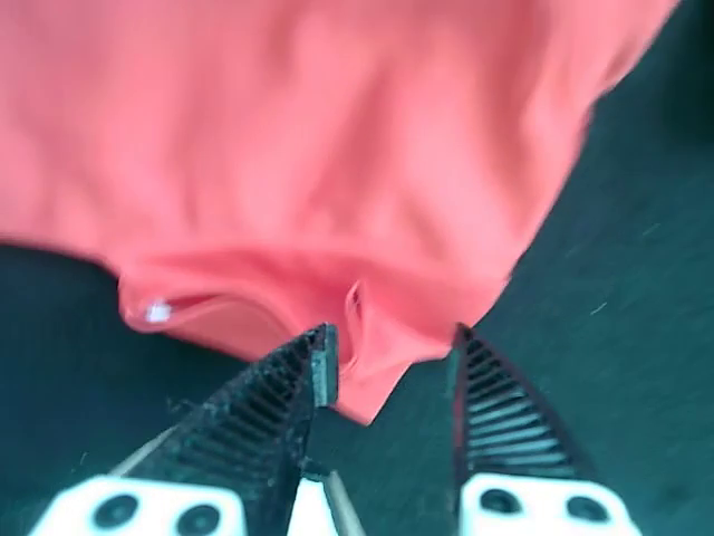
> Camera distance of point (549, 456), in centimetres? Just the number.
8.7
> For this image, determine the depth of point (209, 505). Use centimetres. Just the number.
7.6
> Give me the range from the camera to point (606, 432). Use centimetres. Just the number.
22.9
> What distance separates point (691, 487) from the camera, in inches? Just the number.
9.5
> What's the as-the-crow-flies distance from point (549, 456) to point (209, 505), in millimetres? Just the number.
56
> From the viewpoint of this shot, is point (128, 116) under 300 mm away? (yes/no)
Yes
